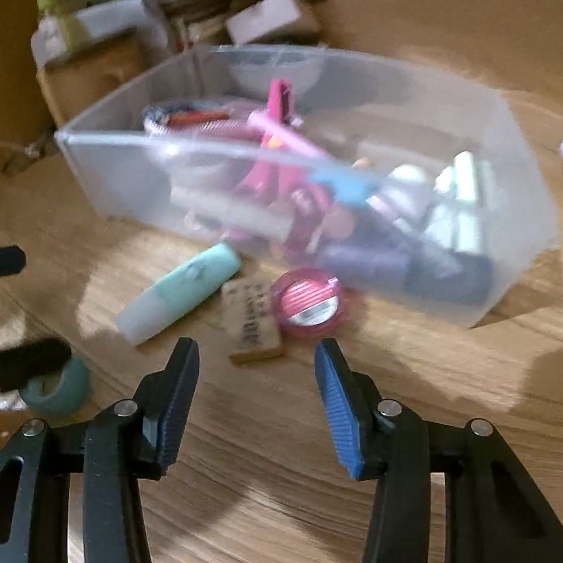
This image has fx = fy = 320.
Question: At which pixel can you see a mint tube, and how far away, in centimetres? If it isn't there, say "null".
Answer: (178, 293), 15.4 cm

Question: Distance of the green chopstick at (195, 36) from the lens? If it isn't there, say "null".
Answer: null

